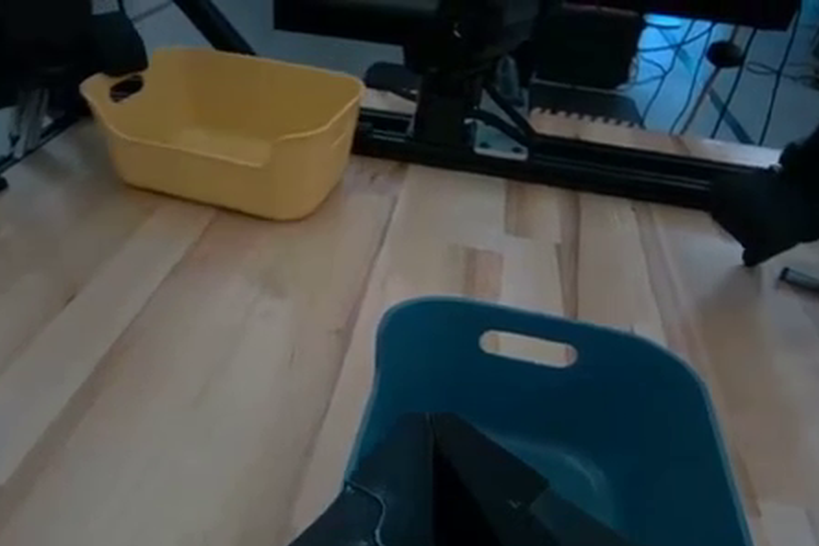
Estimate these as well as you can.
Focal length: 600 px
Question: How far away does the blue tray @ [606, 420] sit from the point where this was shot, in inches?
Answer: 11.7in

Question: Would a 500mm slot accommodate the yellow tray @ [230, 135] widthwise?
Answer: yes

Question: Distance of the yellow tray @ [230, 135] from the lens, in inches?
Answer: 22.1in

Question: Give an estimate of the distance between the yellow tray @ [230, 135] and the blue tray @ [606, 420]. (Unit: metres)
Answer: 0.428m

